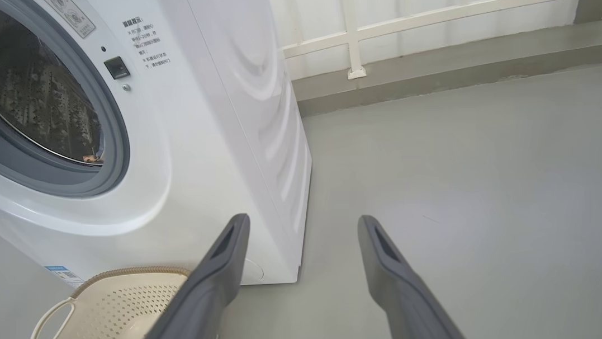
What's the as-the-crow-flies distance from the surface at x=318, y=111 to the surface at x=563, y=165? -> 715 mm
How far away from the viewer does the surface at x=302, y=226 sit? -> 598 mm
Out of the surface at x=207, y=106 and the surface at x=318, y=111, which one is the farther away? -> The surface at x=318, y=111
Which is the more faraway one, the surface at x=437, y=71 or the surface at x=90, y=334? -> The surface at x=437, y=71
